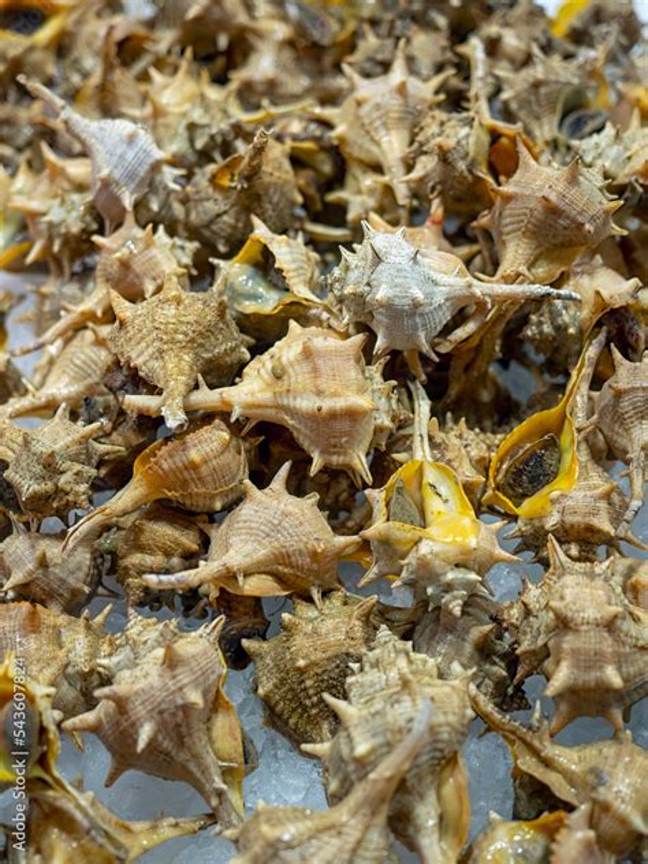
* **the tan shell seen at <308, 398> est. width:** 3.7cm
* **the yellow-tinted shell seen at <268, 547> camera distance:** 34.7cm
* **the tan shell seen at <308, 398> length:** 6.9cm
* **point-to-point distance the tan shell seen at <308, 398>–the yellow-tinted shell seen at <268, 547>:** 3.9cm
